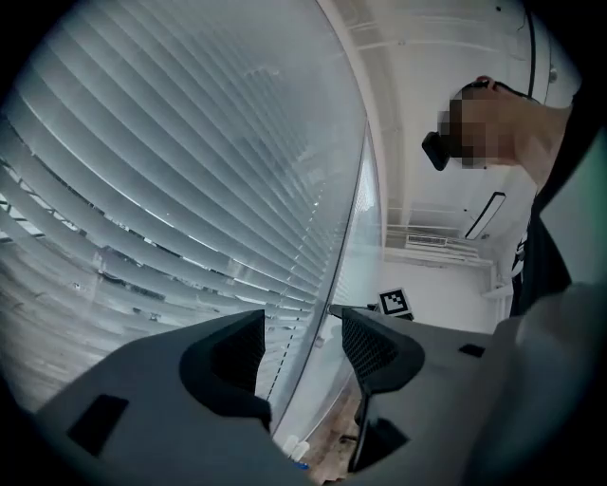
### I'd like the distance from the camera to point [411, 187]. Give it in mm.
1897mm

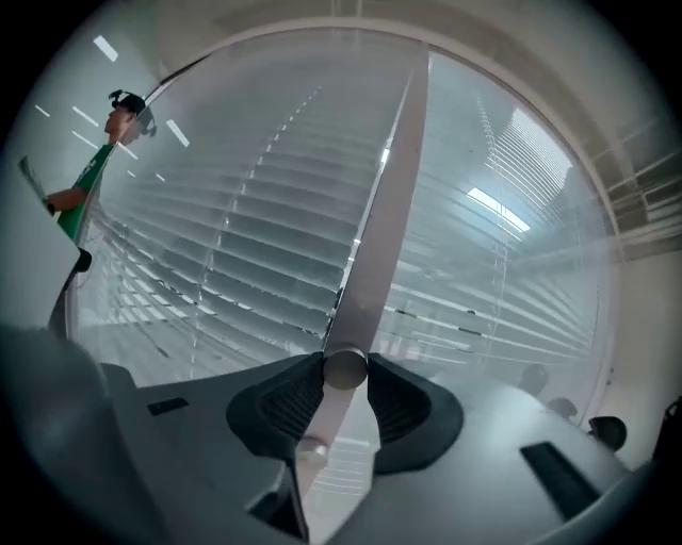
### I'd like the distance from the camera to point [427, 230]. Give it in mm.
149mm

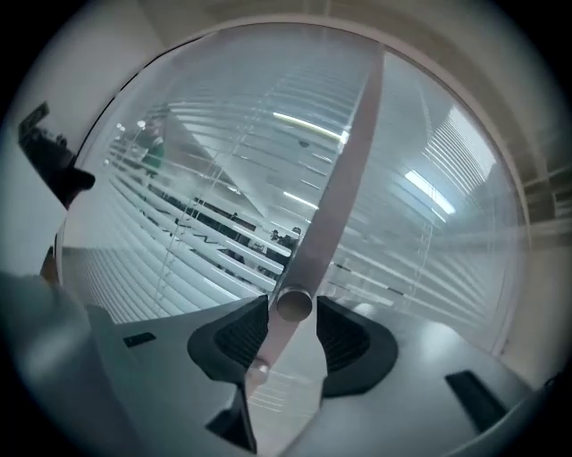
### I'd like the distance from the camera to the pale tilt wand at [339, 187]. Give it in mm.
130mm

